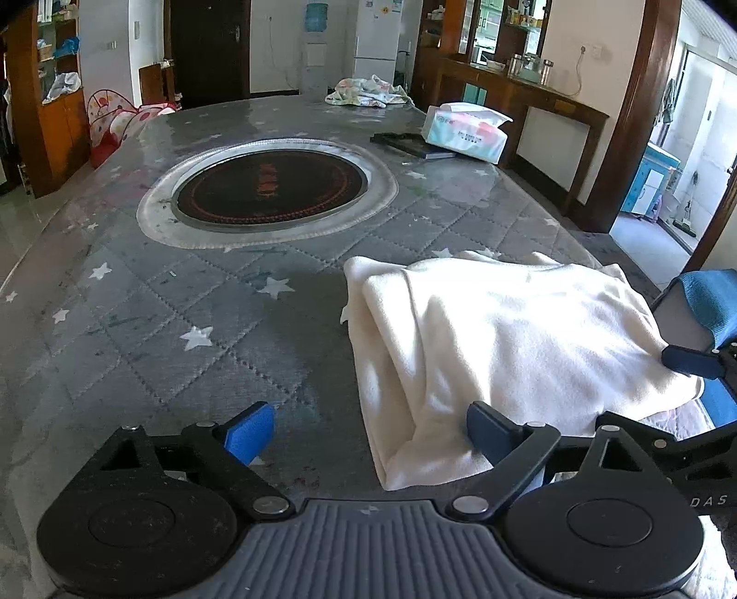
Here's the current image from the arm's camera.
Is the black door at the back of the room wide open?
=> No, it's closed.
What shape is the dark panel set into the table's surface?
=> The dark panel is round.
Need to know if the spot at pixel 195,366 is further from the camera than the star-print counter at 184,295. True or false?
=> False.
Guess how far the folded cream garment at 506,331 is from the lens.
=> 7.8 in.
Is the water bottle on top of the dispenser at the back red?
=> No, the bottle on the dispenser is blue.
